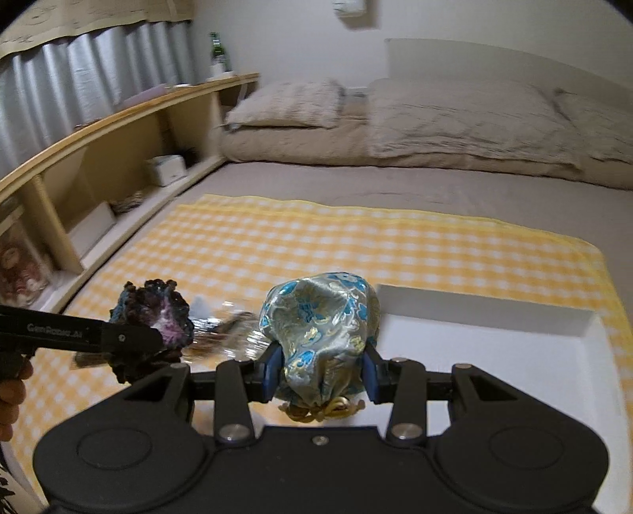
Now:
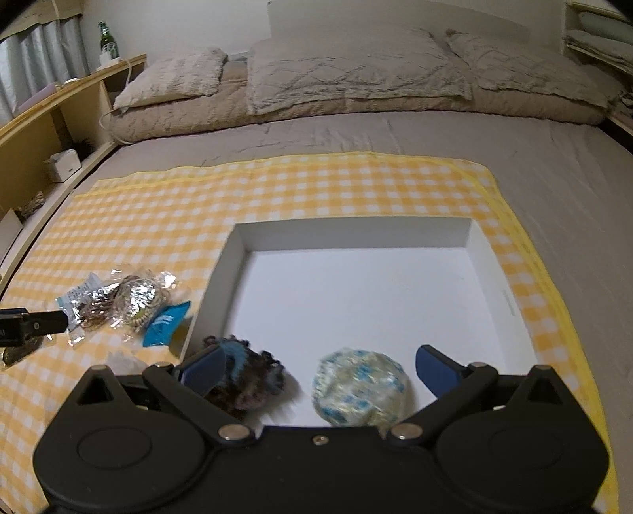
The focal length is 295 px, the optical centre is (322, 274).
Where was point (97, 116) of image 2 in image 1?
[206, 127]
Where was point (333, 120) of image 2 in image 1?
[454, 177]
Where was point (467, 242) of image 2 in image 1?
[583, 333]
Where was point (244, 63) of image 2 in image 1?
[364, 100]
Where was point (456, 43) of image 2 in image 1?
[565, 104]
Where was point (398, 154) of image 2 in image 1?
[521, 225]
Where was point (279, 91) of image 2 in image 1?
[402, 137]
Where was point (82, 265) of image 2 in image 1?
[185, 284]
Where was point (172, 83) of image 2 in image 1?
[291, 109]
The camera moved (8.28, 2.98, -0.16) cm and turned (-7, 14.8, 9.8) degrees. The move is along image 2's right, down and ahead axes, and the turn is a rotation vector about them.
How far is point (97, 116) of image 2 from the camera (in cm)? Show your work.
In image 1: (206, 127)
Lens distortion: too large to triangulate
Depth ≈ 69.6 cm
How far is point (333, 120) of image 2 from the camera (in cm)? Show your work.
In image 1: (454, 177)
Lens distortion: too large to triangulate
Depth ≈ 72.4 cm
